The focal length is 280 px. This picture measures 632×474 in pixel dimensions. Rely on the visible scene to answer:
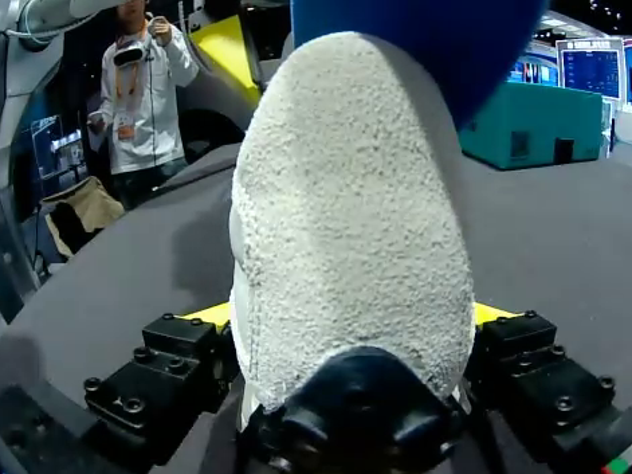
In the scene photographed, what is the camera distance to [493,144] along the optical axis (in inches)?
14.48

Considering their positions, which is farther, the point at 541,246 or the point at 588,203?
the point at 588,203

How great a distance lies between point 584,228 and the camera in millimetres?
185

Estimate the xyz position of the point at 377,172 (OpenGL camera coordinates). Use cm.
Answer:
(1.3, 1.4, -5.9)

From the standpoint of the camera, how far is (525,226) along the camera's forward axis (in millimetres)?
217

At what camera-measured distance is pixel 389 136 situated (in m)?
0.059

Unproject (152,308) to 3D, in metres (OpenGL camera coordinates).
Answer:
(-0.128, -0.058, -0.191)

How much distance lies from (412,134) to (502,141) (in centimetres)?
40.0

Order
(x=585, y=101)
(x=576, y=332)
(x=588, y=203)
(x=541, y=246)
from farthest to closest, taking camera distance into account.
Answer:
(x=585, y=101) → (x=588, y=203) → (x=541, y=246) → (x=576, y=332)

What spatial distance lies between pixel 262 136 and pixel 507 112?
1.359 feet

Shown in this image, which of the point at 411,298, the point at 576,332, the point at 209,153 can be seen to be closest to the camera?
the point at 411,298

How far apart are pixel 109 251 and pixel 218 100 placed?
8.159 feet

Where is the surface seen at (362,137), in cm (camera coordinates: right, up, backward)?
(1.0, 2.2, -5.9)

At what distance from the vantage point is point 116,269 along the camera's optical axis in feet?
0.812

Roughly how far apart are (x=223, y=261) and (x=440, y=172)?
0.720 ft

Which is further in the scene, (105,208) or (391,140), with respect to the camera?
(105,208)

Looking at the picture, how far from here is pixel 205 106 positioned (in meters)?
2.337

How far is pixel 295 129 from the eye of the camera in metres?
0.062

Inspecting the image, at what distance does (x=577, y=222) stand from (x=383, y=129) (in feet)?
0.933

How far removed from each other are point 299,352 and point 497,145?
1.449ft

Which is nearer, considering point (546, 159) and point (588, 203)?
point (588, 203)

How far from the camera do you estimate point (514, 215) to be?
0.785 feet

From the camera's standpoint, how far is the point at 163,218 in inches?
14.35
